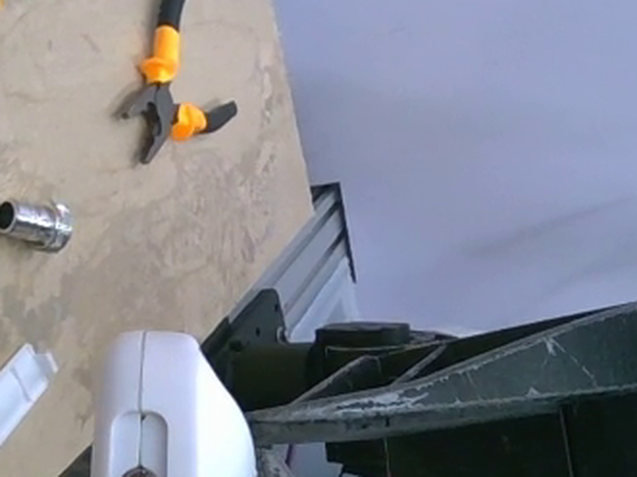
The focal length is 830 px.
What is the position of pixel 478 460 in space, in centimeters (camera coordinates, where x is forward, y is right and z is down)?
(20.9, 4.0, 5.6)

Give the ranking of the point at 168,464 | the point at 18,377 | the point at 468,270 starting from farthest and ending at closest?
the point at 468,270 → the point at 18,377 → the point at 168,464

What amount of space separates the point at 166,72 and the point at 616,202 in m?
0.417

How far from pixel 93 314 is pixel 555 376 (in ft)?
0.888

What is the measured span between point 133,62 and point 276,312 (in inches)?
8.92

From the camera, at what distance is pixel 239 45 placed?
611mm

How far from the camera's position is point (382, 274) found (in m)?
0.800

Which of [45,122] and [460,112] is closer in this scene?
[45,122]

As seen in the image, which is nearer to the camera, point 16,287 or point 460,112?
point 16,287

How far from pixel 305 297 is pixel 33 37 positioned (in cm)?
35.9

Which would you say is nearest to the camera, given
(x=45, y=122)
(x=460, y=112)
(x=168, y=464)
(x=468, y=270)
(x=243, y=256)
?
(x=168, y=464)

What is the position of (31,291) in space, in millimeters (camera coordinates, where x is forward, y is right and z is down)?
(357, -129, 23)

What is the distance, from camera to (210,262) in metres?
0.530

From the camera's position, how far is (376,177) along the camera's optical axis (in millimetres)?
765

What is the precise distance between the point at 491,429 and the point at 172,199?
1.042 feet

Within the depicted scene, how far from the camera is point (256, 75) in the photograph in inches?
25.12

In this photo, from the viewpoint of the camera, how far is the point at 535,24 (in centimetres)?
68.5

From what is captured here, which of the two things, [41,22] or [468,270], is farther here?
[468,270]

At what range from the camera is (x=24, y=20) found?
0.376m

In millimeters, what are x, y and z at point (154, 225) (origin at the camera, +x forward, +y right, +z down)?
(469, -95, -7)

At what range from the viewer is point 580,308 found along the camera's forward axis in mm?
755

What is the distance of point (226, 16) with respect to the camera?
59.0cm

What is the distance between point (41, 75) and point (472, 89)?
1.385 feet
